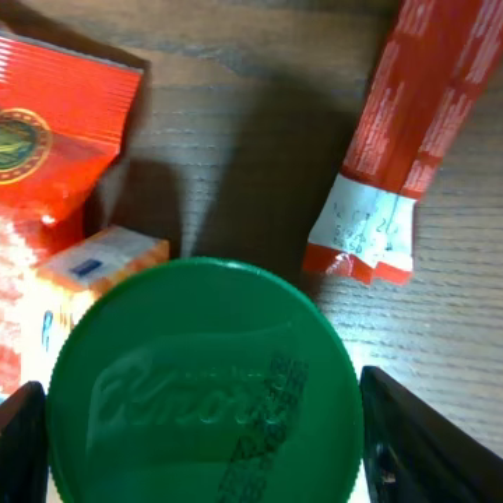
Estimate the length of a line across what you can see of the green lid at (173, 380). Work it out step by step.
True size: about 5.4 cm
Opposite edges: (52, 380), (355, 380)
Size in the image = 355 - 52 = 303 px
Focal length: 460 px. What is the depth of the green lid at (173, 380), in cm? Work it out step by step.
Distance = focal length * true size / size in the image = 460 * 5.4 / 303 = 8.2 cm
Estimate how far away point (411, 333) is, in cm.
15.5
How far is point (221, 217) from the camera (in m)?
0.162
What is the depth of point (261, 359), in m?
0.080
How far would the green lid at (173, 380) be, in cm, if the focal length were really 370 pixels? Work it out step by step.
Distance = focal length * true size / size in the image = 370 * 5.4 / 303 = 6.6 cm
